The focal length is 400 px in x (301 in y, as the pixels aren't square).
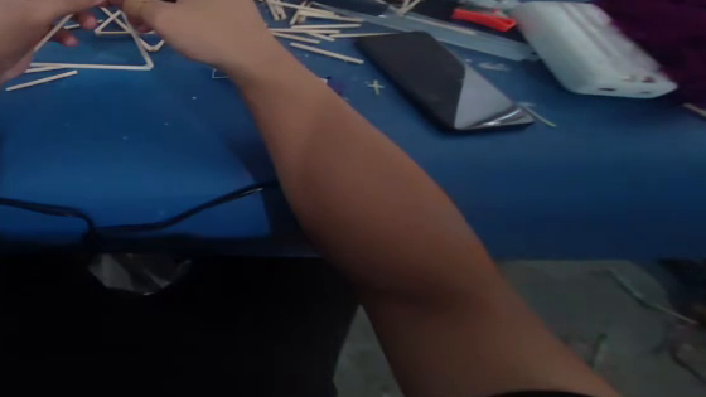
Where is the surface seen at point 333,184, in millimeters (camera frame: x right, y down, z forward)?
(-7, -11, 329)

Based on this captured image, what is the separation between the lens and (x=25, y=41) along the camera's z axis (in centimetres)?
20.3

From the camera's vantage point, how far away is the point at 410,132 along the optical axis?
464mm

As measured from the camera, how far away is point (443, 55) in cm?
52.9

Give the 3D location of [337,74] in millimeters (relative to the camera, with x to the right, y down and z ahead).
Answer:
(2, -156, 458)

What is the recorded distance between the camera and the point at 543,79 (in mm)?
569

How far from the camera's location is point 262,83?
0.293 meters

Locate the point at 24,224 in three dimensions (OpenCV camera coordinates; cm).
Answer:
(-23.8, 4.9, 29.3)

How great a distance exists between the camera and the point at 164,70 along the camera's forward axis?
370 millimetres

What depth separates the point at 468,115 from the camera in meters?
0.476

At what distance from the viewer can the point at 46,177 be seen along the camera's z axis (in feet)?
0.910

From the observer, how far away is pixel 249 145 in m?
0.365
